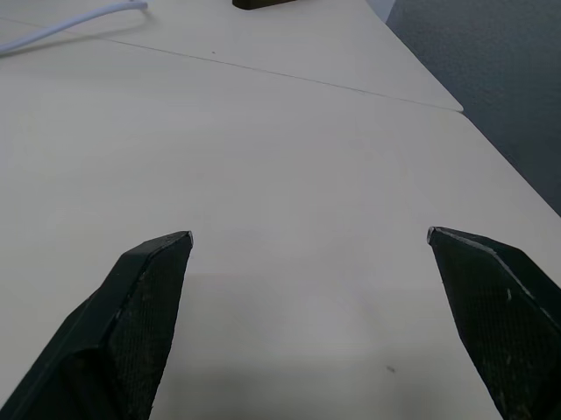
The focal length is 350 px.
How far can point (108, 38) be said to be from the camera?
0.810 ft

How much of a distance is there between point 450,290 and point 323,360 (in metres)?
0.051

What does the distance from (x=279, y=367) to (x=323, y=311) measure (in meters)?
0.028

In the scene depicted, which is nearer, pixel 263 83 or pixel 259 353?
pixel 259 353

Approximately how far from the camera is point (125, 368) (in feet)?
0.203

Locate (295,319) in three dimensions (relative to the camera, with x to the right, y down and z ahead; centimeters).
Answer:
(0.7, 4.0, 12.6)

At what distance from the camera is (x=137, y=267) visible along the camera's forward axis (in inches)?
2.79

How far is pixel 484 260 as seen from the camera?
0.075 metres

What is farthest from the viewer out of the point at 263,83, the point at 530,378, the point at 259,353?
the point at 263,83

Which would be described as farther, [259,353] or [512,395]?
[259,353]

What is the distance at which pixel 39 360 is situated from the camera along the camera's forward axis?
0.056m

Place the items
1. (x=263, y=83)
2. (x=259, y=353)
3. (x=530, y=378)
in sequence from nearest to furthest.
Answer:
(x=530, y=378)
(x=259, y=353)
(x=263, y=83)

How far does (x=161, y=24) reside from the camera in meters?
0.280

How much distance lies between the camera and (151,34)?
26.5 cm

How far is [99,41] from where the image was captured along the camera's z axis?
0.241m

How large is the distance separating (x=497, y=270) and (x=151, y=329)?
0.073 meters

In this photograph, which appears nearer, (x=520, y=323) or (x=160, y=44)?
(x=520, y=323)

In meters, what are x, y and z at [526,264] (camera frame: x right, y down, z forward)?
(0.051, 0.011, 0.069)

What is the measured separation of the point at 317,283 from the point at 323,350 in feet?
0.084

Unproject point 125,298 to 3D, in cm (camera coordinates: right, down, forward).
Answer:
(-2.8, 1.6, 6.3)

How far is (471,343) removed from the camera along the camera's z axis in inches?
3.14

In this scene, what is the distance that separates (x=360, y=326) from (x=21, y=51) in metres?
0.251
